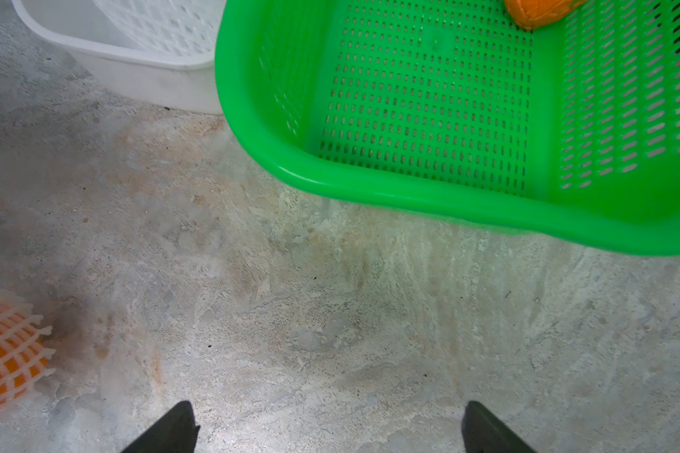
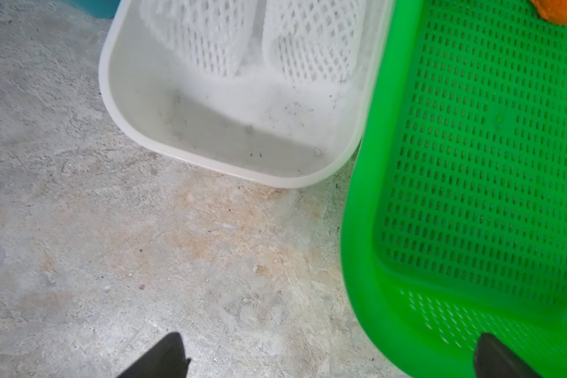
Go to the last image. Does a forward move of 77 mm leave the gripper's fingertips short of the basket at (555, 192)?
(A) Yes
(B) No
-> A
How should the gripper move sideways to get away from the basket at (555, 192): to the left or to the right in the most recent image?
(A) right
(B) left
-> B
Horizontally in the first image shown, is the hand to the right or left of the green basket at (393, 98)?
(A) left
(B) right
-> A
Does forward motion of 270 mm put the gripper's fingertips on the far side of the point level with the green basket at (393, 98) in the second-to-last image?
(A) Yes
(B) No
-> A
